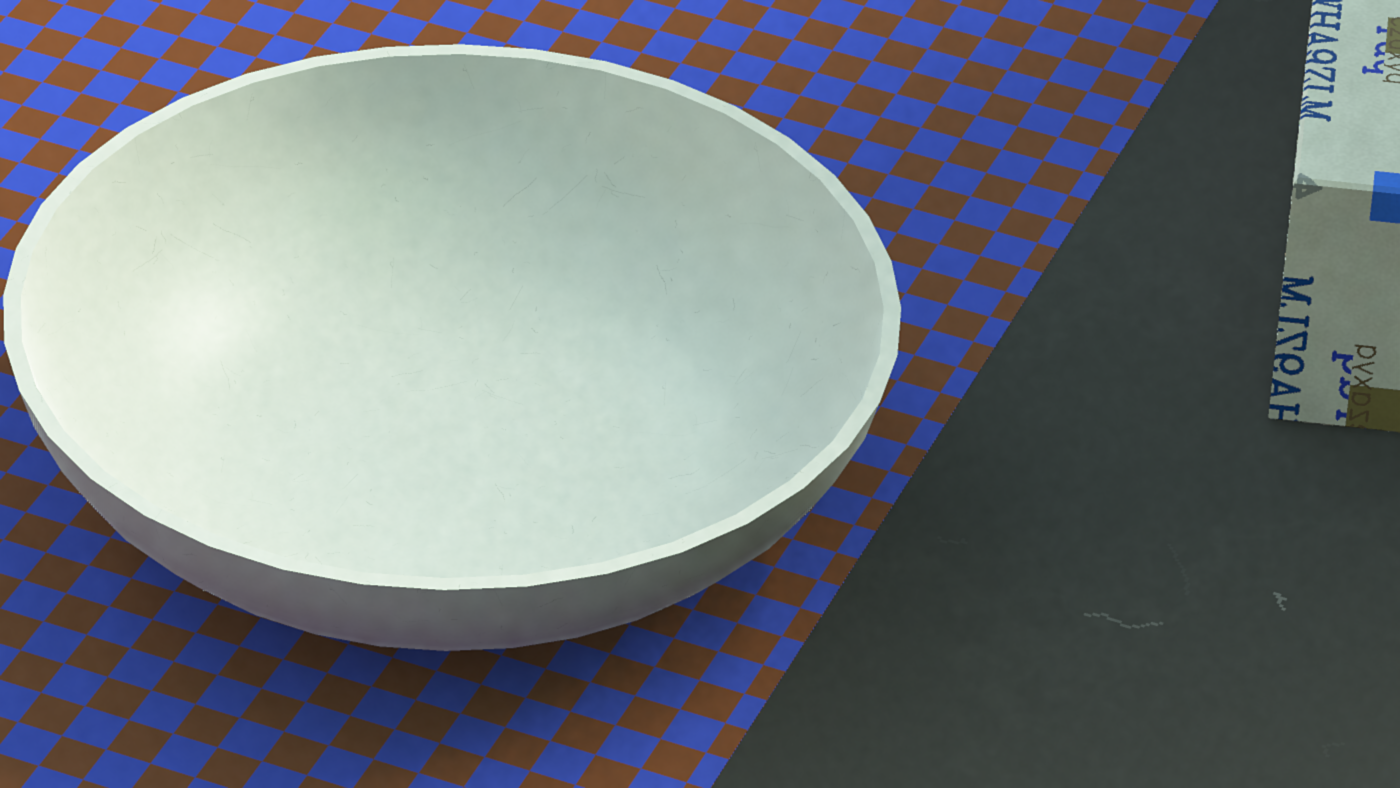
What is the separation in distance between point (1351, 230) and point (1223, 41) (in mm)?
130

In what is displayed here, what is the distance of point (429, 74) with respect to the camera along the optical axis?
1137mm

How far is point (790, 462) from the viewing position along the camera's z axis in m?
1.085

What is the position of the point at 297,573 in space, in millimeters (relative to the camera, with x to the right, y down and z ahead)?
(-66, 29, 1019)

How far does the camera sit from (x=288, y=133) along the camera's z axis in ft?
3.717

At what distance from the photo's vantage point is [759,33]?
3.990 feet

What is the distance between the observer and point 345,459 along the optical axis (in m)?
1.102

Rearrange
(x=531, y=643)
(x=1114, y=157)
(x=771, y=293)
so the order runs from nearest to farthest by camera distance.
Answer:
(x=531, y=643)
(x=771, y=293)
(x=1114, y=157)

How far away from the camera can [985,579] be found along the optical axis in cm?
108.7

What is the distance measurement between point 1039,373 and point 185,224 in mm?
157

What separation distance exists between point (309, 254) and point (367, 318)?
0.016 metres

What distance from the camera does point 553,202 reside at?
44.83 inches

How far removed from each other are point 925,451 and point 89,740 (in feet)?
0.542

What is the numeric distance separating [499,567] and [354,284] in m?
0.079

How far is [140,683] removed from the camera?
1059 millimetres

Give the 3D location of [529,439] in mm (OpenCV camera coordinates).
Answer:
(-30, 8, 1108)

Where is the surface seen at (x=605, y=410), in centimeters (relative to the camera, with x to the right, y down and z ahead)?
(-1.7, 0.3, 111.5)

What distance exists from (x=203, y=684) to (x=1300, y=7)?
293 millimetres

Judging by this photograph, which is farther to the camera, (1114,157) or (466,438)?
(1114,157)

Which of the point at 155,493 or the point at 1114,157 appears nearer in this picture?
the point at 155,493

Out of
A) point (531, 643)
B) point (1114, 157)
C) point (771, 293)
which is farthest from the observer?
point (1114, 157)

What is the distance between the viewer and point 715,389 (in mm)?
1113
